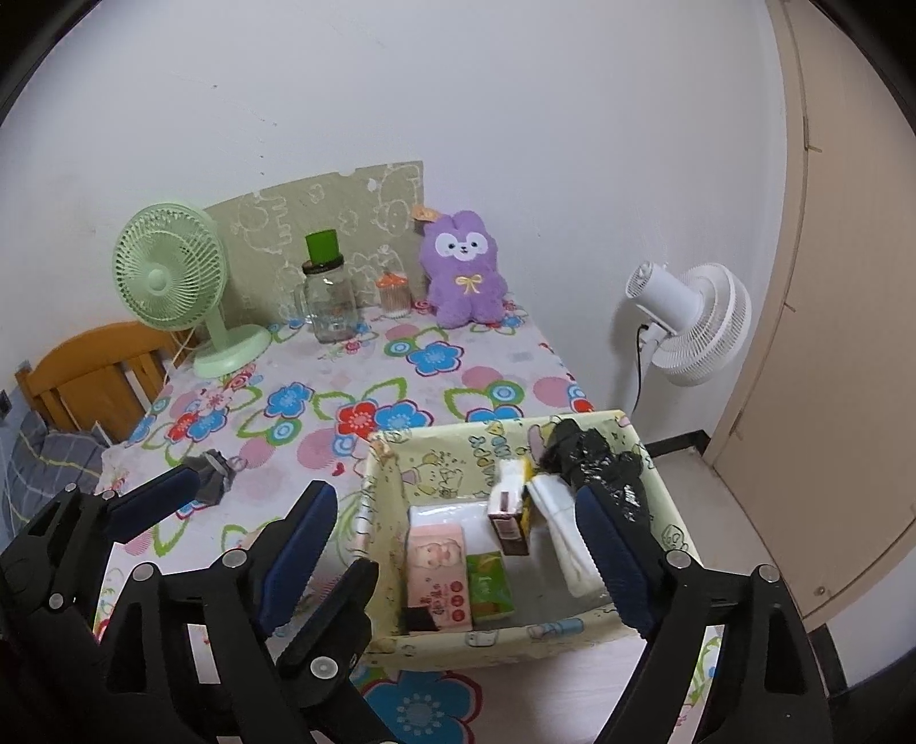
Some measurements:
**Camera directions only: what left/right, up/down and forward/back move takes the small carton at pixel column 507, row 515 to the purple plush bunny at pixel column 464, row 269? Measure in centimetres. Count right and down and forward as positive.**
-1.8, -28.2, 34.6

**If the pink tissue pack at pixel column 438, row 567 stays put, does the purple plush bunny need a nudge closer to the camera or farther from the camera to meet it?**
closer

**Using the small carton at pixel column 507, row 515 as the baseline, is the pale yellow cartoon-print storage box at pixel column 516, row 638 farther from the camera or closer to it?**
closer

**Getting the pink tissue pack at pixel column 438, row 567 to the black plastic bag at pixel column 596, row 458 means moving it which way on screen, right or left?**
right

**For the green pack at pixel column 487, row 584 to reach the pale yellow cartoon-print storage box at pixel column 516, row 638, which depth direction relative to the camera is needed: farther or closer?**
closer

**is the purple plush bunny narrow enough for a gripper opening of 30cm? Reply YES or NO.**
YES.

